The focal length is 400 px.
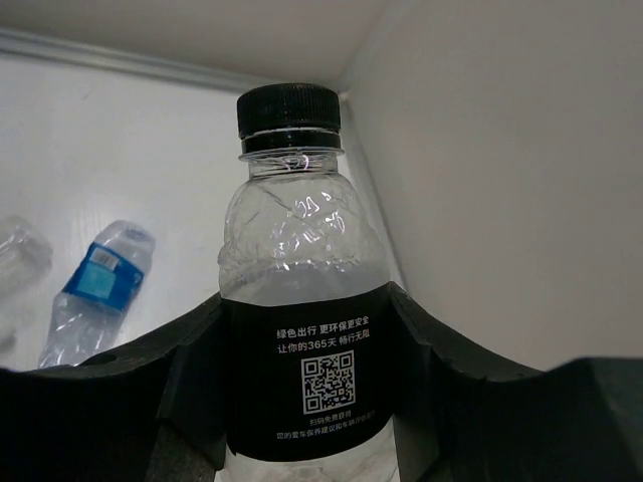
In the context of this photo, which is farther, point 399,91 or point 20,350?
point 399,91

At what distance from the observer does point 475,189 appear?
1.987ft

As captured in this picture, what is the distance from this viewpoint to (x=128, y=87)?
62.8 centimetres

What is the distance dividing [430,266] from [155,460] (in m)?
0.654

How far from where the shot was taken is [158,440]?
0.224ft

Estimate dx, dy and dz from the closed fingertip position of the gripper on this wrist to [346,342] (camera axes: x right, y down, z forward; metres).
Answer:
(0.010, 0.008, -0.046)

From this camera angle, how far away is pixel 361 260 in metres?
0.114

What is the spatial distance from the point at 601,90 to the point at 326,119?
482mm

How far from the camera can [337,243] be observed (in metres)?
0.111

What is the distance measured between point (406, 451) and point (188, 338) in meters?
0.058

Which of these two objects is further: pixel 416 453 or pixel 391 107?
pixel 391 107

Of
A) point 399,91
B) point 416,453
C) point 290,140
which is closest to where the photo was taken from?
point 416,453

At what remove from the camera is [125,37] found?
26.30 inches

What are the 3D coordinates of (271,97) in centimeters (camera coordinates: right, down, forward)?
(-1.7, -4.0, 11.3)

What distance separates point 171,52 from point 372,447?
31.04 inches

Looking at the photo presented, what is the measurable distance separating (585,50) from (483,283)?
33.0 centimetres

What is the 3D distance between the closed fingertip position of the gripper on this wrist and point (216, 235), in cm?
48.0

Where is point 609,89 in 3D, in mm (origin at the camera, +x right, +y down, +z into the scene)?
(320, -170, 447)

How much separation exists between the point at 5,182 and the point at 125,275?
0.200m

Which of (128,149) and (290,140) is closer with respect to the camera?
(290,140)

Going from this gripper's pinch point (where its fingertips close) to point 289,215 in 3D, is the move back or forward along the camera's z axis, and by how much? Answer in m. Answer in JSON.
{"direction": "back", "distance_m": 0.038}

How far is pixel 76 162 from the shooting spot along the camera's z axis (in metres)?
0.541

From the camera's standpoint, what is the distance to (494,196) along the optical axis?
0.578m

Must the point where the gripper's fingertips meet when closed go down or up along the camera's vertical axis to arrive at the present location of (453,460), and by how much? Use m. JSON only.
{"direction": "down", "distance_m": 0.018}

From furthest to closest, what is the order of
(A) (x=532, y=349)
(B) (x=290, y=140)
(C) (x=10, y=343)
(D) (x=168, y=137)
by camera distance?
(D) (x=168, y=137) > (A) (x=532, y=349) > (C) (x=10, y=343) > (B) (x=290, y=140)

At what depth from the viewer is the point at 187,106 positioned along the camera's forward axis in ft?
2.192

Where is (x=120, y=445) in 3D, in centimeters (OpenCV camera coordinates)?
(-3.2, 3.2, 5.9)
